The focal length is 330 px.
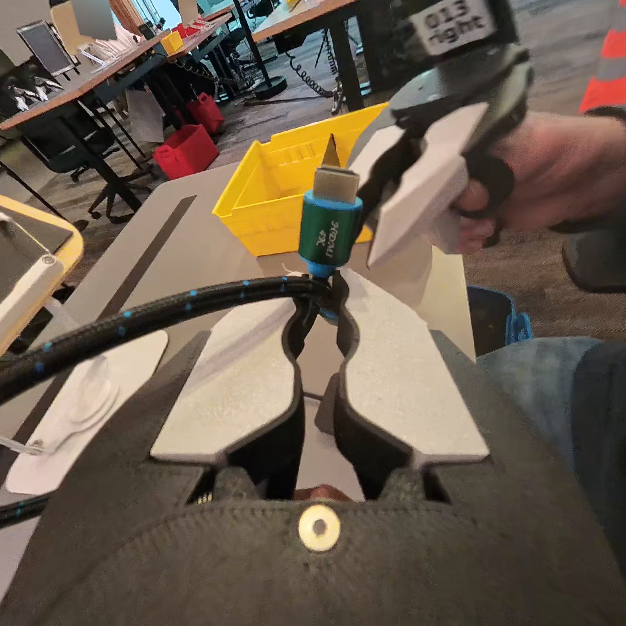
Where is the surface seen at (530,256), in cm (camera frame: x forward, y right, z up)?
(116.2, 78.4, 21.0)

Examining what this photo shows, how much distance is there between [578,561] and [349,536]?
34 millimetres

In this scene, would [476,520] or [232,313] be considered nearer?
[476,520]

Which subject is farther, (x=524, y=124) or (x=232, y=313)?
(x=524, y=124)

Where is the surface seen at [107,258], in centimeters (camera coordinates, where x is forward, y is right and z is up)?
(74.6, -46.2, 12.7)

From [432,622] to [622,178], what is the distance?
0.272 metres

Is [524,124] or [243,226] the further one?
[243,226]

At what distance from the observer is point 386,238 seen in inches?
5.76

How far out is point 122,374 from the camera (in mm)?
486

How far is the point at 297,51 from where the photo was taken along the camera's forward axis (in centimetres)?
416.3

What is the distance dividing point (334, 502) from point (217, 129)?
13.058ft

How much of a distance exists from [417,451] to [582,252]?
311 mm

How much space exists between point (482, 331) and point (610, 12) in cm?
285.0

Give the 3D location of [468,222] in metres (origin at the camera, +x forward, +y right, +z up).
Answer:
(0.203, 0.098, 0.058)

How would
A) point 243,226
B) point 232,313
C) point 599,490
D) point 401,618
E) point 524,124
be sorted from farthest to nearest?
point 243,226 > point 599,490 > point 524,124 > point 232,313 > point 401,618

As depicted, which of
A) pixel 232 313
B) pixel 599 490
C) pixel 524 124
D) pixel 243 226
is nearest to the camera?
pixel 232 313

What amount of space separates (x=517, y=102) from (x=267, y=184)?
0.512 meters

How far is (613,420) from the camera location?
246mm

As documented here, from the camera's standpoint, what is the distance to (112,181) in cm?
238.7

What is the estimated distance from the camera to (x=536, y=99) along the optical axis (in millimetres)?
1757

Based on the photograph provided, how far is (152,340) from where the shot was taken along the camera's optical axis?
0.509 m

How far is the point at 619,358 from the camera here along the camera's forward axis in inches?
11.51

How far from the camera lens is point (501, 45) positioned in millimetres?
177
